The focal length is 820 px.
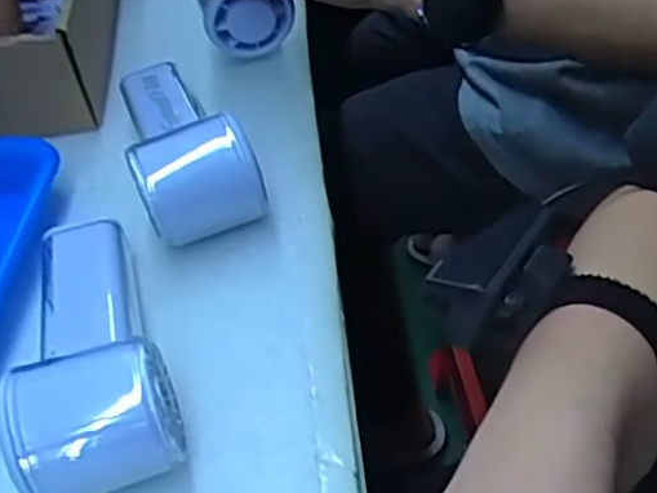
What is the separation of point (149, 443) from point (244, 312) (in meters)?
0.093

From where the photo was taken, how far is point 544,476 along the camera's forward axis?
0.686 feet

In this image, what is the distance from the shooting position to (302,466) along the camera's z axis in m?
0.344

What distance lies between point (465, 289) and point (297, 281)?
136 millimetres

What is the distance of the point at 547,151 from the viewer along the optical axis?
24.47 inches

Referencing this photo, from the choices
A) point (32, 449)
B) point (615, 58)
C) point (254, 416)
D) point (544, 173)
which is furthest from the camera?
point (544, 173)

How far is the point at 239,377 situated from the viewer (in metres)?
0.378

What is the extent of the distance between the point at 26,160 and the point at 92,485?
230 millimetres

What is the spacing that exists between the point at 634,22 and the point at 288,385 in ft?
0.900

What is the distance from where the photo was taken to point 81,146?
53.9 centimetres

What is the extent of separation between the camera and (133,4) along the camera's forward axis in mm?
677

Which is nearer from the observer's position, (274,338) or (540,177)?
(274,338)

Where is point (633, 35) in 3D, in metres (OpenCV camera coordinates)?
(0.170, -0.118, 0.444)

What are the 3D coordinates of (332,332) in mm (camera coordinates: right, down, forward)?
(2, 41, 390)

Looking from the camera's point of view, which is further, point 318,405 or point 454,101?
point 454,101

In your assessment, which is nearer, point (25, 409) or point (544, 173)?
point (25, 409)

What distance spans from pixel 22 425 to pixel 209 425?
0.075 metres

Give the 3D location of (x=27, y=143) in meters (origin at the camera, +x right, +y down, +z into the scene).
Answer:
(-0.172, -0.059, 0.487)

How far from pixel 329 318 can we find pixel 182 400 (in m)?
0.078

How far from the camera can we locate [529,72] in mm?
618

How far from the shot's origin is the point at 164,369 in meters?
0.364

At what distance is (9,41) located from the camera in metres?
0.487

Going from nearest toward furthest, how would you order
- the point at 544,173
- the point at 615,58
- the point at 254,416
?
the point at 254,416 → the point at 615,58 → the point at 544,173
